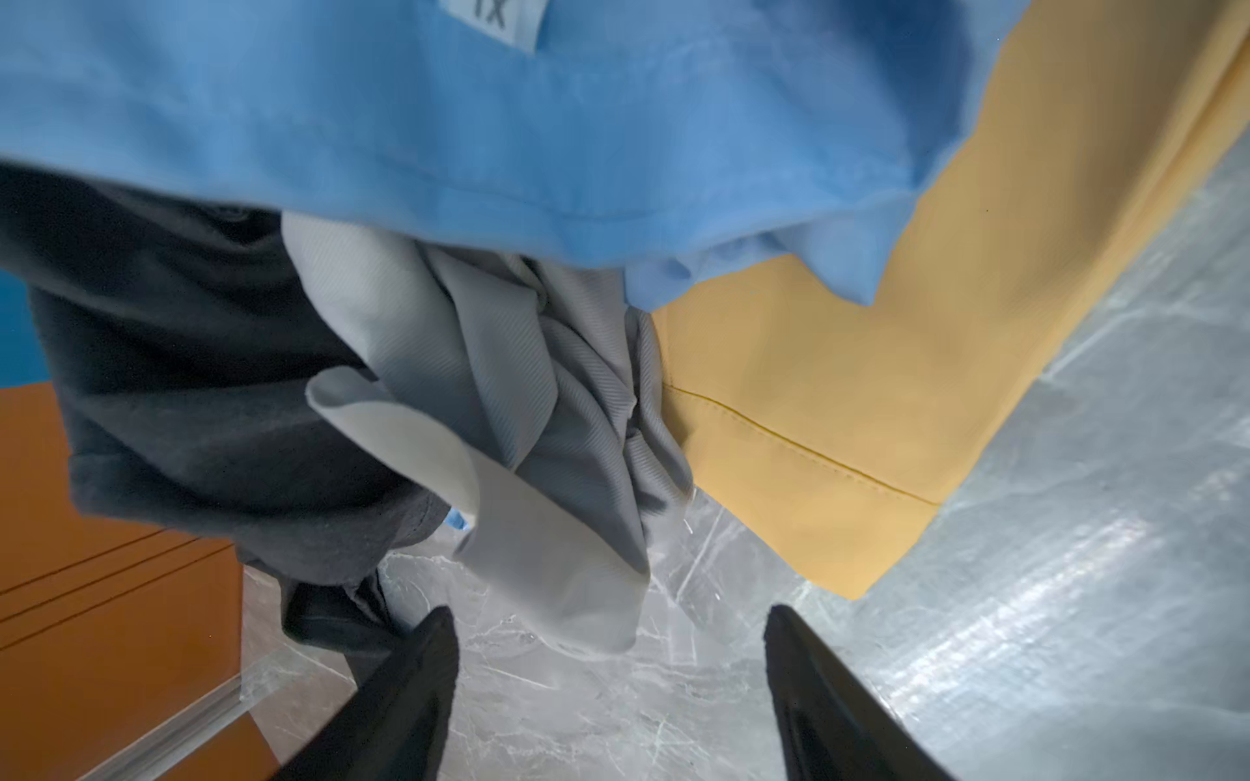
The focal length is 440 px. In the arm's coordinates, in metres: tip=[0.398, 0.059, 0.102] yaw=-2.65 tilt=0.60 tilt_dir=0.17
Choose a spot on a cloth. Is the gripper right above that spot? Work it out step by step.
Cloth: pixel (835, 440)
Where the gripper would land: (719, 477)
Gap right in the picture ≈ 0.034 m
Gap up in the picture ≈ 0.023 m
Picture right, in the arm's axes = (cos(yaw), sin(yaw)) = (cos(-2.65), sin(-2.65)) = (-0.882, -0.472)
Picture up, in the arm's axes = (-sin(yaw), cos(yaw)) = (0.472, -0.882)
Move = gap right × picture right + gap up × picture up = 0.034 × (-0.882, -0.472) + 0.023 × (0.472, -0.882) = (-0.019, -0.036) m
Target = tip + move = (0.398, 0.059) + (-0.019, -0.036) = (0.379, 0.023) m
Length of the move = √((-0.019)² + (-0.036)²) = 0.041 m
Lined up (within 0.02 m)? 0.041 ≥ 0.02, so no
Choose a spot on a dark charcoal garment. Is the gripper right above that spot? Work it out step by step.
Dark charcoal garment: pixel (184, 334)
Where the gripper would land: (719, 477)
Gap right in the picture ≈ -0.117 m
Gap up in the picture ≈ 0.051 m
Picture right, in the arm's axes = (cos(yaw), sin(yaw)) = (cos(-2.65), sin(-2.65)) = (-0.882, -0.472)
Picture up, in the arm's axes = (-sin(yaw), cos(yaw)) = (0.472, -0.882)
Move = gap right × picture right + gap up × picture up = -0.117 × (-0.882, -0.472) + 0.051 × (0.472, -0.882) = (0.127, 0.010) m
Target = tip + move = (0.398, 0.059) + (0.127, 0.010) = (0.525, 0.069) m
Length of the move = √(0.127² + 0.010²) = 0.127 m
Lined up (within 0.02 m)? 0.127 ≥ 0.02, so no
